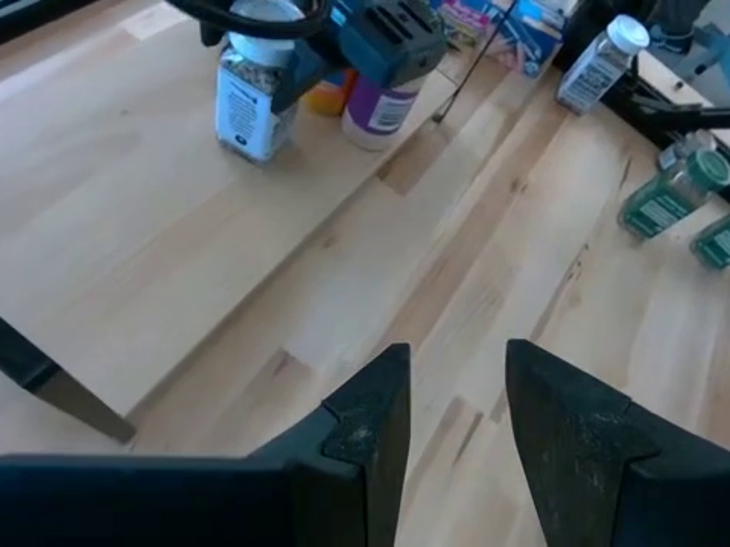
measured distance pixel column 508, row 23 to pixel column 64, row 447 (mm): 565
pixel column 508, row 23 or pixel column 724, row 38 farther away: pixel column 724, row 38
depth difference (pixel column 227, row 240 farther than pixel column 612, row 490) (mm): 286
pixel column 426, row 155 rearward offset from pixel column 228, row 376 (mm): 137
